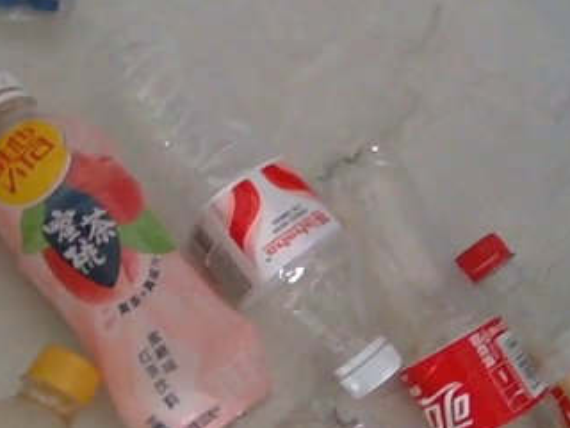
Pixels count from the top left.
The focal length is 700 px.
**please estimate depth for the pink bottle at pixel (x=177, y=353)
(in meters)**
0.295 m

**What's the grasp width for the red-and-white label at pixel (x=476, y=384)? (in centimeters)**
5.9 cm

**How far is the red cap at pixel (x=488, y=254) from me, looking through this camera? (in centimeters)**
40.5 cm

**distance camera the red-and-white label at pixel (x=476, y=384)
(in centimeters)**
34.2 cm

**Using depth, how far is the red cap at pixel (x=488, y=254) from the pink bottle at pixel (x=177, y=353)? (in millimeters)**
205 mm

